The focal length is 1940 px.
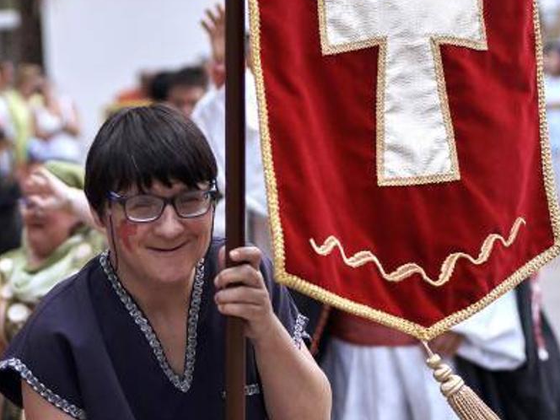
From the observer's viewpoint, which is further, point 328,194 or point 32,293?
point 32,293

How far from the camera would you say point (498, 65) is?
129 inches

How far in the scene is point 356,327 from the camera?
562 centimetres

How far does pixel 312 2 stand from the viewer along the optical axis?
3162mm

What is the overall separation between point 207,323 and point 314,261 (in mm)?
242

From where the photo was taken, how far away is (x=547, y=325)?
6.01m

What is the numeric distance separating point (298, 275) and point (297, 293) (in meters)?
2.60

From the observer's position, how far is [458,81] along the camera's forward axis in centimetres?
324

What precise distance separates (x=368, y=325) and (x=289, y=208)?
8.40 feet

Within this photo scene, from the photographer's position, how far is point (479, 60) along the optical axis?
3.26 metres

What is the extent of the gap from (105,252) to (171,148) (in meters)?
0.32

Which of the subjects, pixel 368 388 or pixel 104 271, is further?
pixel 368 388

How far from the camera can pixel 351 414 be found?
223 inches

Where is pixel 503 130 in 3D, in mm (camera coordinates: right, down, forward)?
(377, -134, 3295)

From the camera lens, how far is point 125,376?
318 cm

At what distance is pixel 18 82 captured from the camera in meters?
18.0

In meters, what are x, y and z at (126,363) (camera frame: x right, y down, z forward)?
(-0.25, 0.25, 3.19)

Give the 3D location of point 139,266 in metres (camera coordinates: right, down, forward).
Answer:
(-0.23, 0.09, 3.17)

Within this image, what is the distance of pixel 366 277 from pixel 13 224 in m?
10.8

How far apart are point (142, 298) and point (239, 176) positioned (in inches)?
11.8
